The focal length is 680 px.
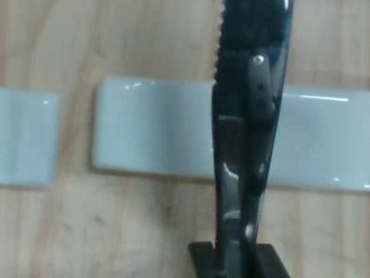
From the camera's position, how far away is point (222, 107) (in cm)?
17.2

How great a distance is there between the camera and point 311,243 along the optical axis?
25.3 cm

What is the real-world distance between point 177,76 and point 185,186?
1.59 inches

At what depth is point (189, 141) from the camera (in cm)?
24.5

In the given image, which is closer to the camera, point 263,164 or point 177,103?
point 263,164

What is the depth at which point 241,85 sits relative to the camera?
17.1cm

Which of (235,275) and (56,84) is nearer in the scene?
(235,275)

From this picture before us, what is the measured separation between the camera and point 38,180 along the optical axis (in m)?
0.24

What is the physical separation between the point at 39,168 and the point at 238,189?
9.6 cm

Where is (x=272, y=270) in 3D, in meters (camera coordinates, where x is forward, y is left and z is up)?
(0.161, -0.020, -0.031)

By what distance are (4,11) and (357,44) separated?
0.409 ft

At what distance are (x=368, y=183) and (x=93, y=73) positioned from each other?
0.10 meters

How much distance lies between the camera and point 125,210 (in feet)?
0.82

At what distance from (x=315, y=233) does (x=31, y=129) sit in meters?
0.11

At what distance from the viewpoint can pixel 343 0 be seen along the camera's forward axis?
0.25 m

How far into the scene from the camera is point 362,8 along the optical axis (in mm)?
247

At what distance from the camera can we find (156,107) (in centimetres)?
24.4

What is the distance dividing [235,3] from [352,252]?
0.404 feet

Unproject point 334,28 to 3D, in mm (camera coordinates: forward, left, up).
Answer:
(247, -52, 38)

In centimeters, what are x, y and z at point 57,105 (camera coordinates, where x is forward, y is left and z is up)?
(24.2, 4.6, 1.2)
